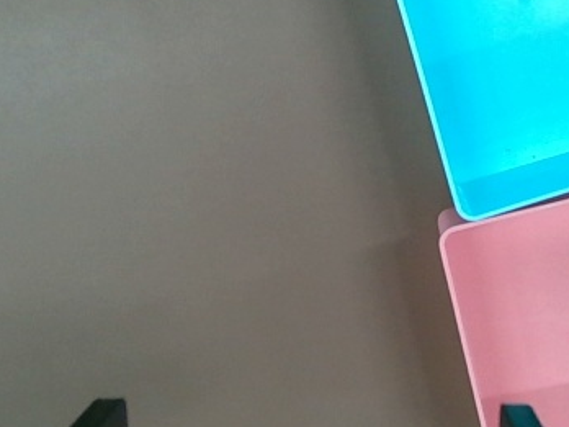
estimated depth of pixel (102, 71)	60.2 centimetres
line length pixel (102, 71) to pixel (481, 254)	39.6 centimetres
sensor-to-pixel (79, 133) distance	61.8 centimetres
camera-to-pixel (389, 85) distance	57.2 centimetres
